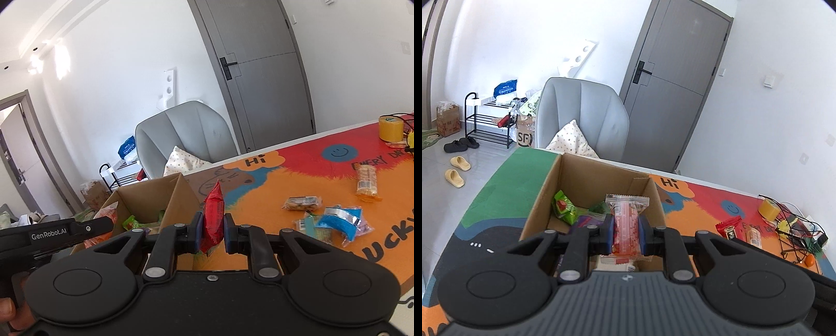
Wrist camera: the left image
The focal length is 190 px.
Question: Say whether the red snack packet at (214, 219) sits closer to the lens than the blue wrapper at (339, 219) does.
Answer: yes

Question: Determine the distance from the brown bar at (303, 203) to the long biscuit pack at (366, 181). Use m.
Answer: 0.124 metres

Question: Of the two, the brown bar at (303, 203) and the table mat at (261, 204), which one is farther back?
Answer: the table mat

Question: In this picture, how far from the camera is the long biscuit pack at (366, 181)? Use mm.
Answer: 248 millimetres

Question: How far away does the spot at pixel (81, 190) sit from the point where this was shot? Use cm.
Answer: 220.6 centimetres

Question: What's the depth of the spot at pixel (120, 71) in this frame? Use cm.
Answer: 169.3 centimetres

